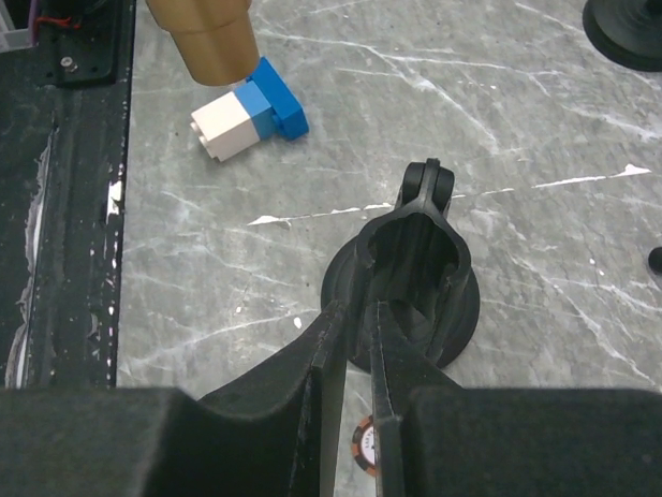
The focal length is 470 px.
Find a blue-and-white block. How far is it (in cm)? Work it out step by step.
Position in the image: (256, 112)
Edge pixels: (208, 152), (289, 91)
Size in the image = sqrt((289 - 208)**2 + (152 - 91)**2) = 101 px
Physical size ~ 8.1 cm
Distance from the camera = focal length * physical size / size in the image = 470 * 8.1 / 101 = 37.7 cm
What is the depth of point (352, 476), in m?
0.31
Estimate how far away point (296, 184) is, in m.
0.38
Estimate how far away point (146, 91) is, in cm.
41.6
